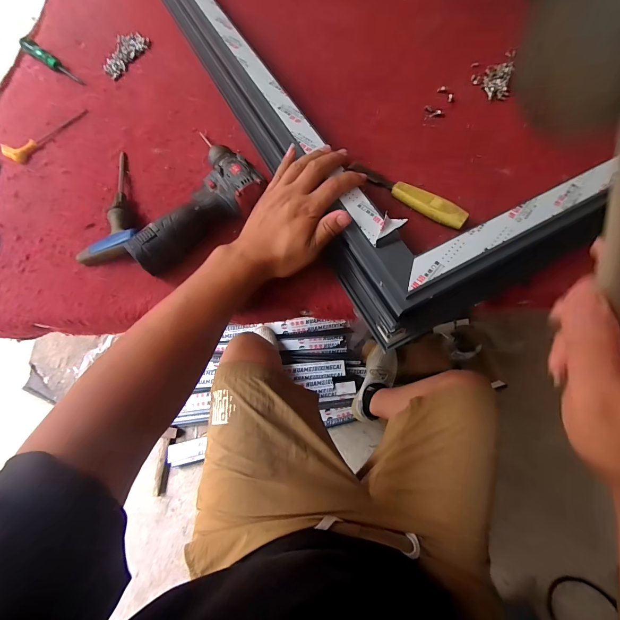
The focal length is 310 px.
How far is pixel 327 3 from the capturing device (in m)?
0.660

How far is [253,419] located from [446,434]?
0.336m

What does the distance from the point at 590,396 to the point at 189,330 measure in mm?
332

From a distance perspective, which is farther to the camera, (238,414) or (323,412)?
(323,412)

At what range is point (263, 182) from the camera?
404mm

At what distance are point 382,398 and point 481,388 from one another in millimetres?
405

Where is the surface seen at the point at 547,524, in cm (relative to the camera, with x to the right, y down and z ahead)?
(75.1, 67.9, 96.6)

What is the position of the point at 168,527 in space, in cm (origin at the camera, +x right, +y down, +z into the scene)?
(-48.5, 74.5, 104.8)

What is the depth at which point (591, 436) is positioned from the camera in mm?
190

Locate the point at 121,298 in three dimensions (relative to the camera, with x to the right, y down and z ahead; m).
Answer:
(-0.251, -0.015, 0.406)

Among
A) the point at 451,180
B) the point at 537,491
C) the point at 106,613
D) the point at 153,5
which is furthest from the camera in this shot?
the point at 537,491

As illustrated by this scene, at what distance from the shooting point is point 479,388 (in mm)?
555

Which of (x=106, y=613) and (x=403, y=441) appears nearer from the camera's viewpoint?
(x=106, y=613)

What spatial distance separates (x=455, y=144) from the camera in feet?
1.653

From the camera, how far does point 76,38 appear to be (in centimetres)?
63.5

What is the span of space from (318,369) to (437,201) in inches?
30.52

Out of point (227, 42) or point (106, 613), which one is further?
point (227, 42)

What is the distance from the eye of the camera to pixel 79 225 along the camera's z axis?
1.503 ft

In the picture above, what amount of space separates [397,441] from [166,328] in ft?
1.622

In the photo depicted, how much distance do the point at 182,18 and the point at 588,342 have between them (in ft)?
2.871

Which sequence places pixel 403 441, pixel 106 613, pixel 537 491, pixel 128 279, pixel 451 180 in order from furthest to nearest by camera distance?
1. pixel 537 491
2. pixel 403 441
3. pixel 451 180
4. pixel 128 279
5. pixel 106 613

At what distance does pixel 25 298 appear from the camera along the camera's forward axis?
0.413 m

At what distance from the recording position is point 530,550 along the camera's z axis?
97.3 cm
